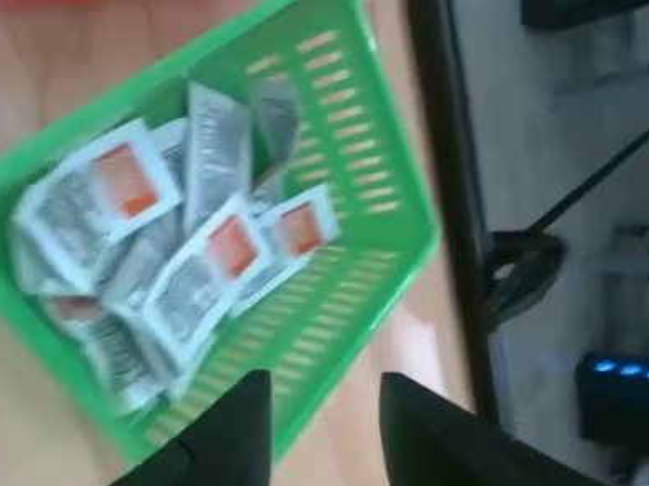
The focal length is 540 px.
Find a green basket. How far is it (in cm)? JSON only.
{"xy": [302, 40], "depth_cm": 19.8}
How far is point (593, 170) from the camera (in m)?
3.059
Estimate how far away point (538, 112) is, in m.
2.525
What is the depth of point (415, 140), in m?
0.308
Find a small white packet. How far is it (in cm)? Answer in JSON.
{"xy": [298, 223], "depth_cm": 23.0}
